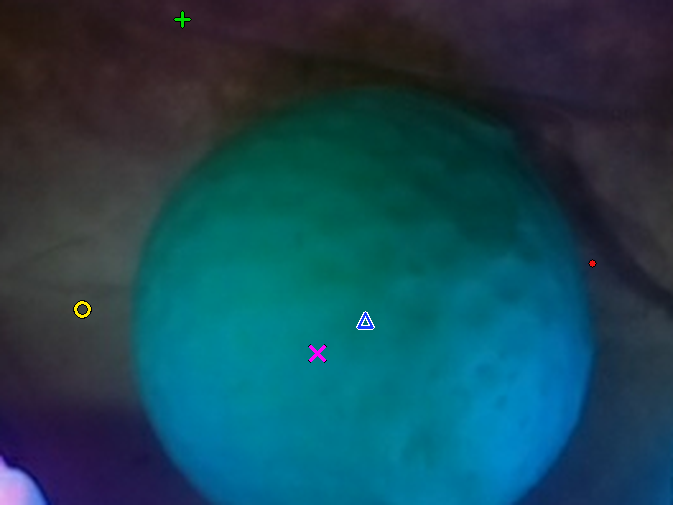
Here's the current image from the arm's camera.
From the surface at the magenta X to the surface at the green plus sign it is 4.1 cm.
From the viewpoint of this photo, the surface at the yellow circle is 9.6 cm away.
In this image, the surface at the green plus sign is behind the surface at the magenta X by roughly 2.1 cm.
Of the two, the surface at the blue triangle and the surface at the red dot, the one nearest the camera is the surface at the blue triangle.
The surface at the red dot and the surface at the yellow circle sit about 5.7 cm from each other.
